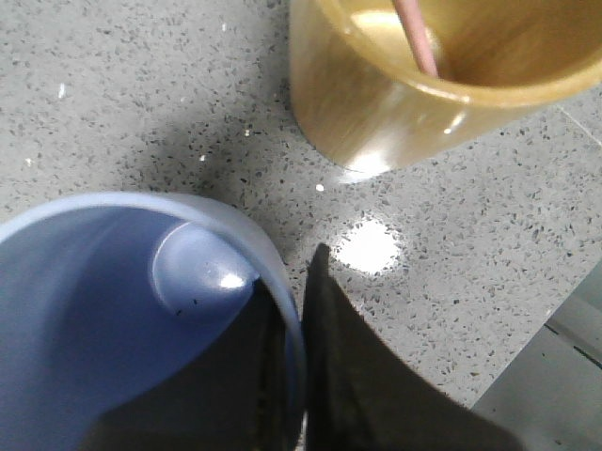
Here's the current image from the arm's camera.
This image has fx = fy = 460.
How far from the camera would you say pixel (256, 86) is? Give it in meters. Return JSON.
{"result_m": 0.217}
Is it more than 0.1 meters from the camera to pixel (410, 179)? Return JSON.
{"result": true}
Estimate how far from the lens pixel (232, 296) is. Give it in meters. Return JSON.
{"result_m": 0.200}
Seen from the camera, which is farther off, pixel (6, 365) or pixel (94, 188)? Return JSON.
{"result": "pixel (94, 188)"}
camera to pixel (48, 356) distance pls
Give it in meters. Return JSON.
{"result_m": 0.127}
